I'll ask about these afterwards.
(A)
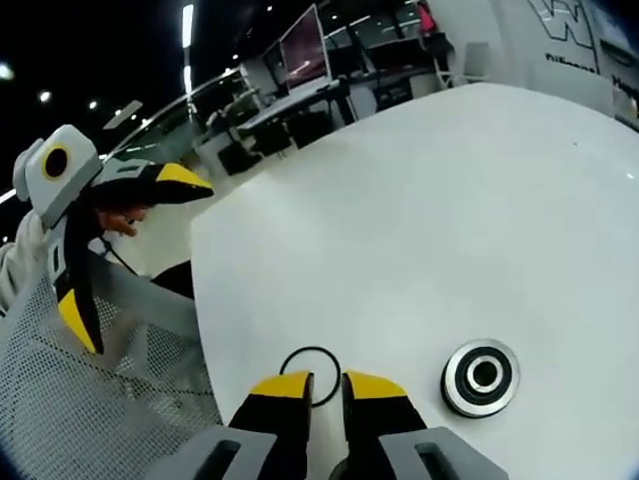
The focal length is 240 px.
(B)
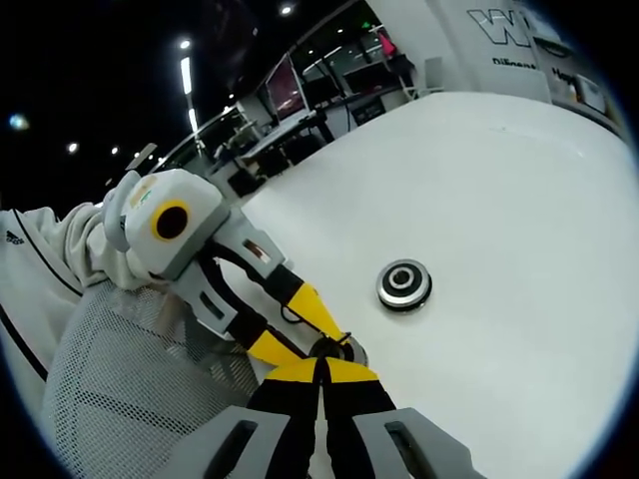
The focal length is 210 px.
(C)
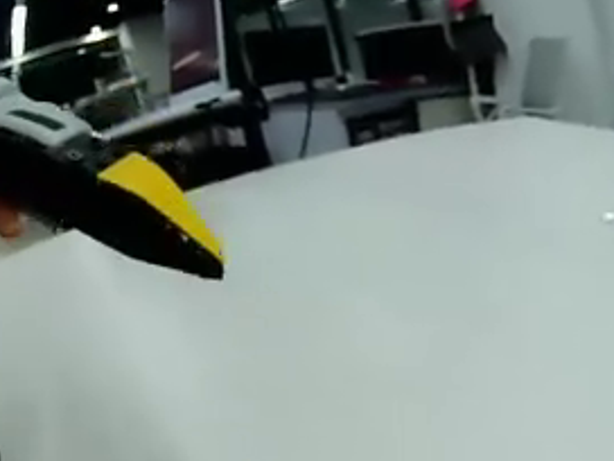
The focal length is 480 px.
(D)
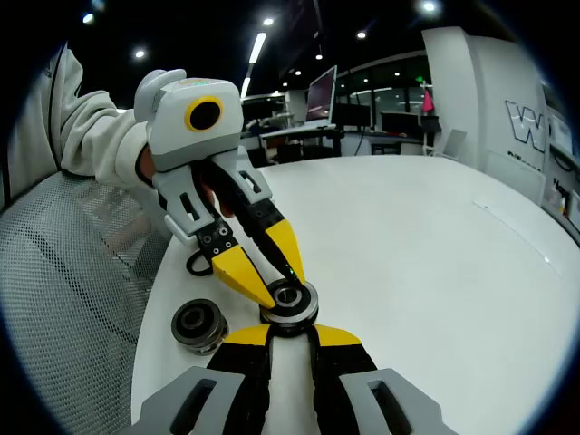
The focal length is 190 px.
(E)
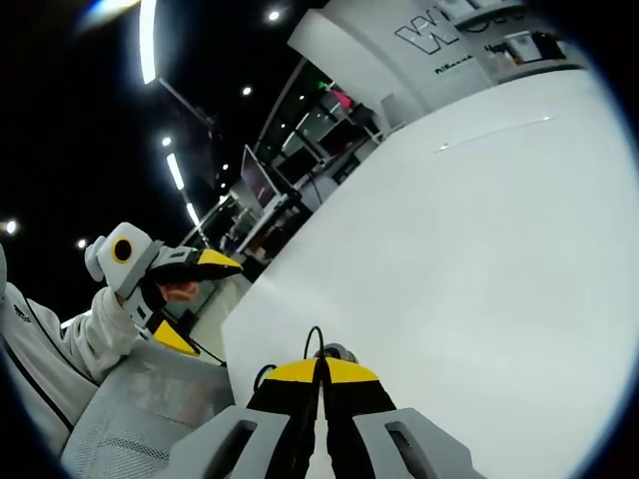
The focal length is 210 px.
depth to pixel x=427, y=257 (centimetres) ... 19.2
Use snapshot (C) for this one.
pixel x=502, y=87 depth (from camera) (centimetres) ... 224.1
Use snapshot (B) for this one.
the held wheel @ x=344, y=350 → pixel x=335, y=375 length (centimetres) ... 4.9
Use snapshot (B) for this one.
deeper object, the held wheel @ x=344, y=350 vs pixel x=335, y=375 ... held wheel @ x=344, y=350
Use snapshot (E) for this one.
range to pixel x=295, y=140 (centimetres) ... 391.0
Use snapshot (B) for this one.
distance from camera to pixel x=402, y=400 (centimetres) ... 10.6
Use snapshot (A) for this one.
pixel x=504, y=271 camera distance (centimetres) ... 13.5
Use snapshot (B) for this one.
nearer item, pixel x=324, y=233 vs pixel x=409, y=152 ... pixel x=324, y=233
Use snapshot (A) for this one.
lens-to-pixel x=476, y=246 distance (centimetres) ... 16.3
